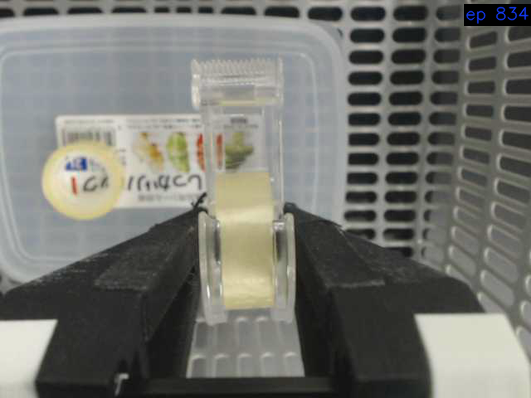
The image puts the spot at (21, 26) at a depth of twenty-eight centimetres.
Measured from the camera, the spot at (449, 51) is thirty-seven centimetres away.
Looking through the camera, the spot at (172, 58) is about twenty-nine centimetres away.
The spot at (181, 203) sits thirty-one centimetres from the camera.
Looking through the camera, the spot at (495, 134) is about thirty-three centimetres away.
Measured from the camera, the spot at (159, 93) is twenty-nine centimetres away.
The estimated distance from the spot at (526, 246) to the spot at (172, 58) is twenty-three centimetres.
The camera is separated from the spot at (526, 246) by thirty centimetres.
